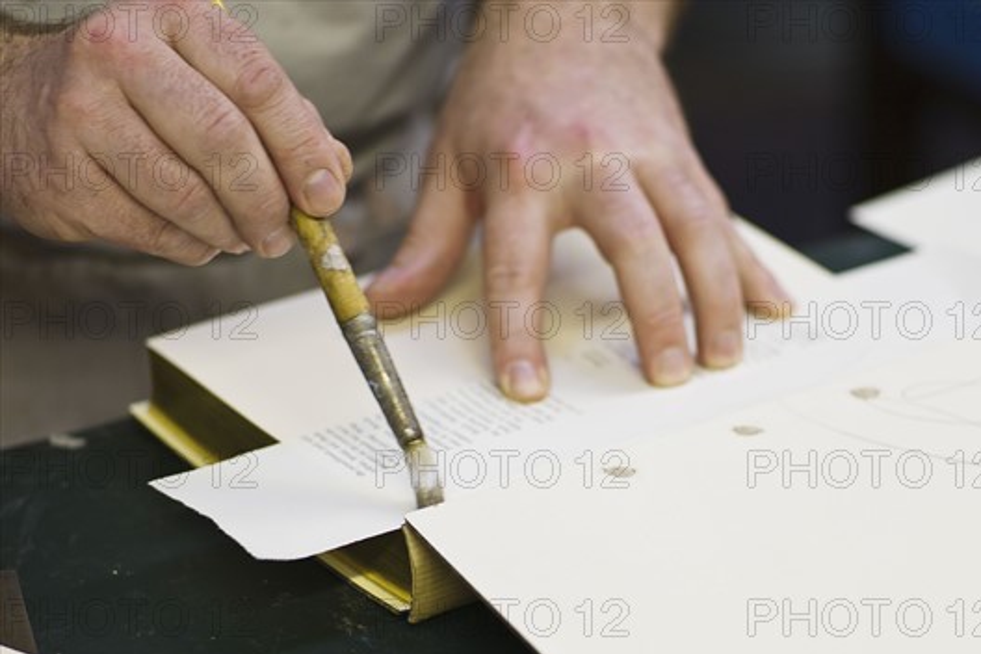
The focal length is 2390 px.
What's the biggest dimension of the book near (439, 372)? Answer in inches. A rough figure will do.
I make the book near (439, 372) about 10 in.

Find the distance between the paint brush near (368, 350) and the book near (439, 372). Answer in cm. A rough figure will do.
Looks like 9 cm.

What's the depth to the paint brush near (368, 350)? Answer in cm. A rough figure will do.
78 cm, roughly.

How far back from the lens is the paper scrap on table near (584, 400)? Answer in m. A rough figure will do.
0.84 m, roughly.

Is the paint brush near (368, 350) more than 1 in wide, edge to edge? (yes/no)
No.

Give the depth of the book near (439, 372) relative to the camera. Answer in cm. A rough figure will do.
Estimated at 87 cm.

